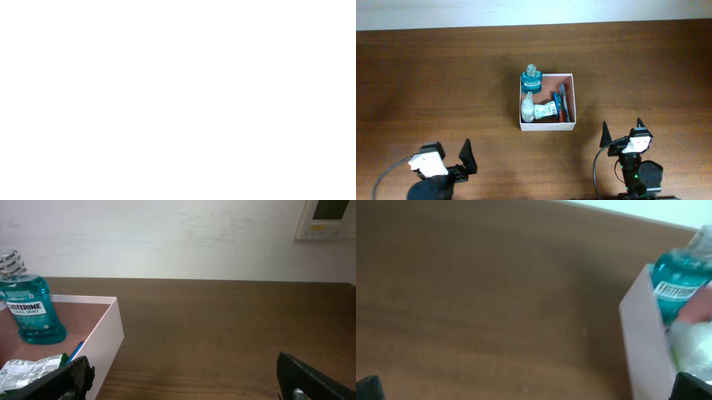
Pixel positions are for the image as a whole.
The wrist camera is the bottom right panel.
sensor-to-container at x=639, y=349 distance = 38.8 cm.
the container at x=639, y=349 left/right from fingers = 14.4 cm to the right.
